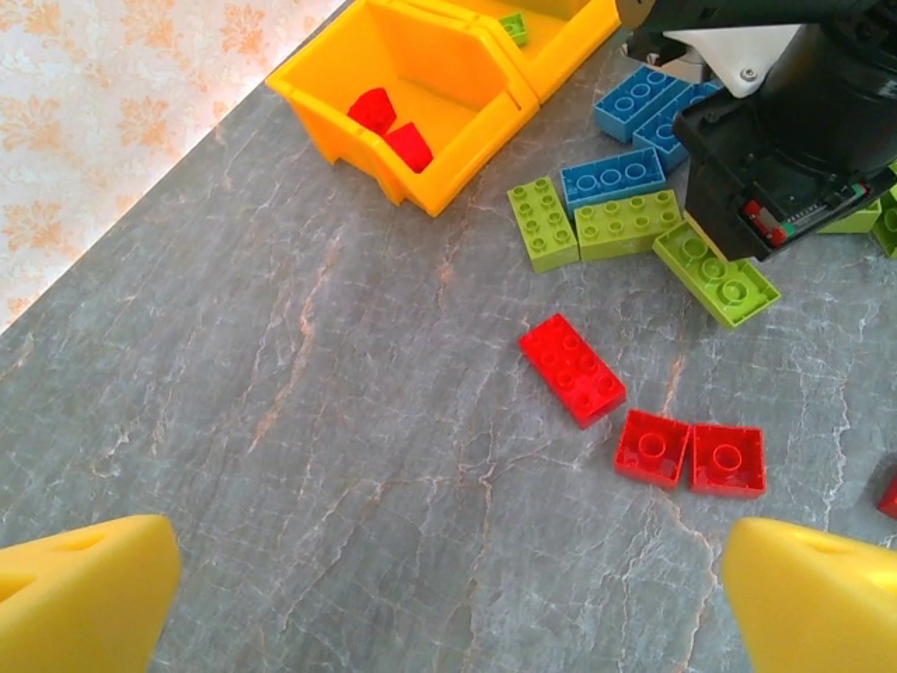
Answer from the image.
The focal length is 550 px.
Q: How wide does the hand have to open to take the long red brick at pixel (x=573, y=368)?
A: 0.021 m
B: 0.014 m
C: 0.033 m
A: C
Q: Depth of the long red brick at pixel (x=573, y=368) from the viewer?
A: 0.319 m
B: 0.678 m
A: A
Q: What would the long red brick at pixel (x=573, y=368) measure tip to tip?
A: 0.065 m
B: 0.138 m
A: A
